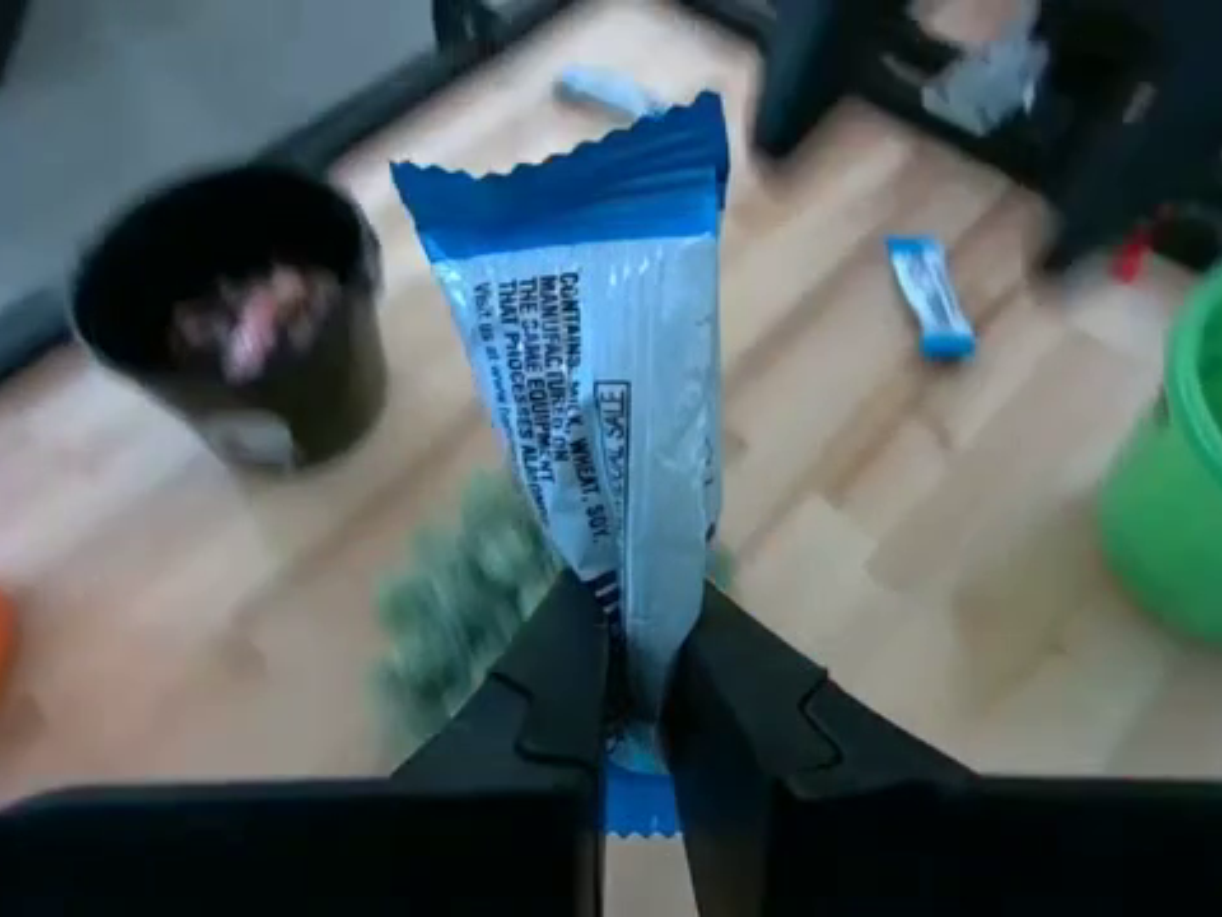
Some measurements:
Is the width of the black bucket above 70 mm? Return a boolean.
true
I want to know how far the black bucket is from the camera. I need it in mm. Roughly is fine.
453 mm
